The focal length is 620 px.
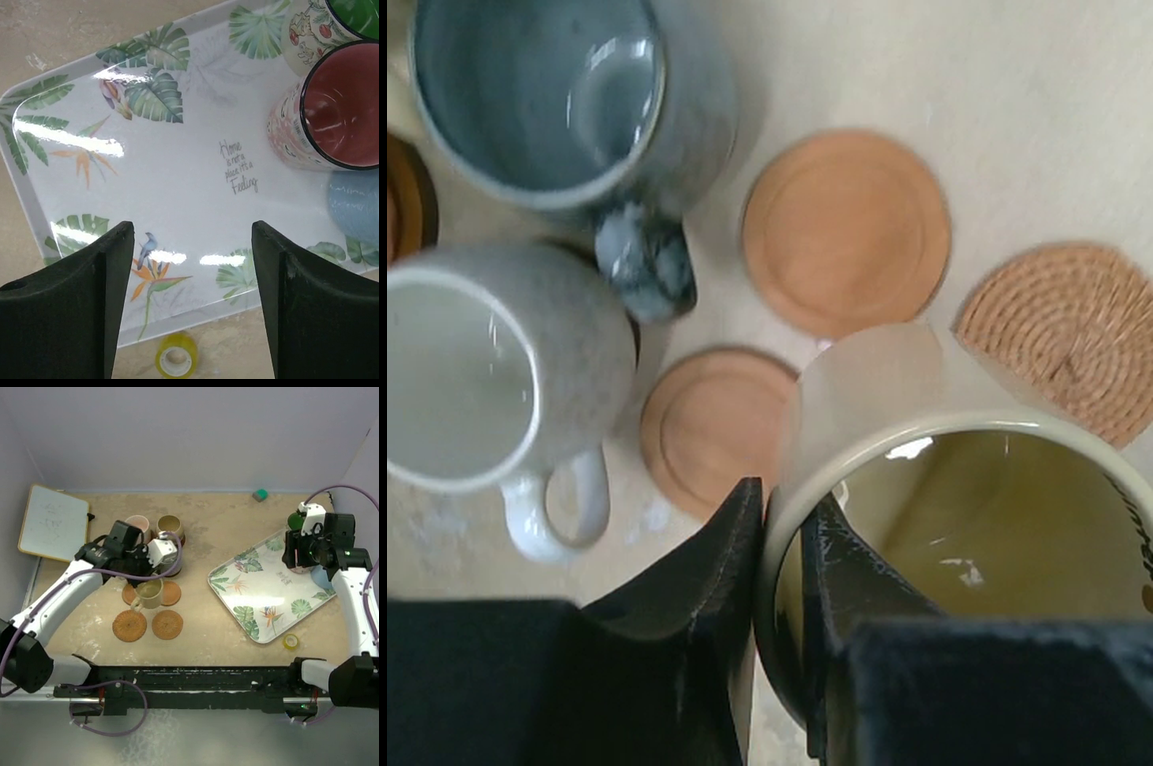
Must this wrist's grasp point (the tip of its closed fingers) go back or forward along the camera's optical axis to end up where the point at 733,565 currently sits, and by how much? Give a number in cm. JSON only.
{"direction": "back", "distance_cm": 5.6}

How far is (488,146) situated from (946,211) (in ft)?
0.571

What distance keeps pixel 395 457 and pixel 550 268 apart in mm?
86

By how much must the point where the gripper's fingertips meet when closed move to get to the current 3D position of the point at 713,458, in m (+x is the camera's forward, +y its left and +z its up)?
(0.154, 0.031, -0.010)

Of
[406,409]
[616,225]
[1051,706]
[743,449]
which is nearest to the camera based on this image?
[1051,706]

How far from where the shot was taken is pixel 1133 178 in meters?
0.247

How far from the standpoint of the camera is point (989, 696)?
3.0 cm

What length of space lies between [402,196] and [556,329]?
132 mm

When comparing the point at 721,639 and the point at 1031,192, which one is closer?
the point at 721,639

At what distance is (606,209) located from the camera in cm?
20.4

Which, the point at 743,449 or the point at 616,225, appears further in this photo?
the point at 743,449

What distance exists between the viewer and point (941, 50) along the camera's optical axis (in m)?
0.249

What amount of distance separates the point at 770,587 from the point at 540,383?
132mm

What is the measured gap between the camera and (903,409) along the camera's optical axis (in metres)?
0.117

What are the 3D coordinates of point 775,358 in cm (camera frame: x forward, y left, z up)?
(29.0, -0.3, 1.1)

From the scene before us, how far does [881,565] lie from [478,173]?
178 millimetres

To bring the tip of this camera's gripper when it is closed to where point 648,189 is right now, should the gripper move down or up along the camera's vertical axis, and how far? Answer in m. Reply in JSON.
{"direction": "up", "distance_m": 0.089}

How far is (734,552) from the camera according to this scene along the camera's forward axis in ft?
0.319

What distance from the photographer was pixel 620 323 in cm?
25.9

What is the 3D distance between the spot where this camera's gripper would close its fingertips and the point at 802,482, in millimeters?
37

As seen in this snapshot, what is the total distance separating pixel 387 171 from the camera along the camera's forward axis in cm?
28.9

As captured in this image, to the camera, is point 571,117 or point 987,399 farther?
point 571,117

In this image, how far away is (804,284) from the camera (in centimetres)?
27.5

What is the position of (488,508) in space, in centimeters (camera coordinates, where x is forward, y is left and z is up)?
(33.6, 14.7, -6.6)

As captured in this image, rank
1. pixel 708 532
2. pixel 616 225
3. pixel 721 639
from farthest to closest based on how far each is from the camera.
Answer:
1. pixel 616 225
2. pixel 708 532
3. pixel 721 639

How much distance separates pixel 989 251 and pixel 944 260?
0.069 ft

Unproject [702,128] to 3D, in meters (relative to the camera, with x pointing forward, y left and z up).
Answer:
(0.207, 0.022, 0.084)
